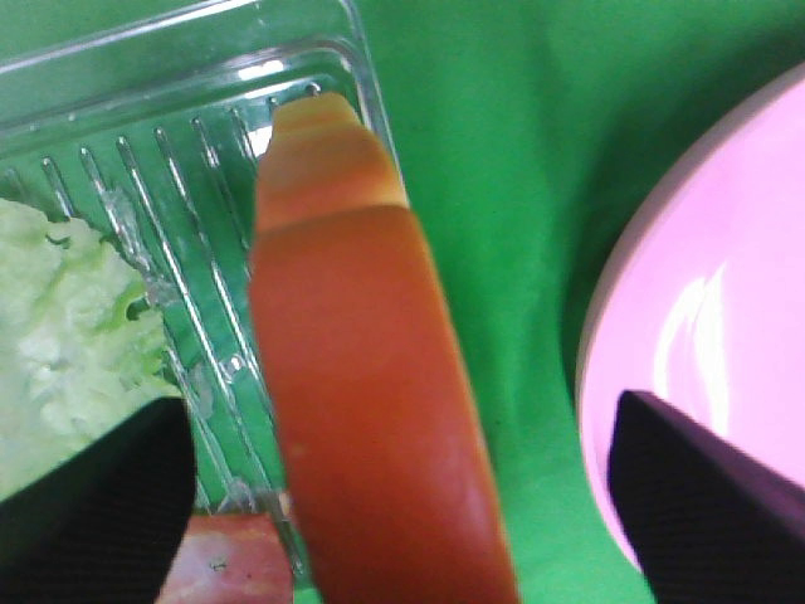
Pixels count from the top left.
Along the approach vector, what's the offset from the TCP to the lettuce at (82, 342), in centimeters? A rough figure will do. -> 7 centimeters
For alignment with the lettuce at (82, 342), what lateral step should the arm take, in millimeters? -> 96 millimeters to the left
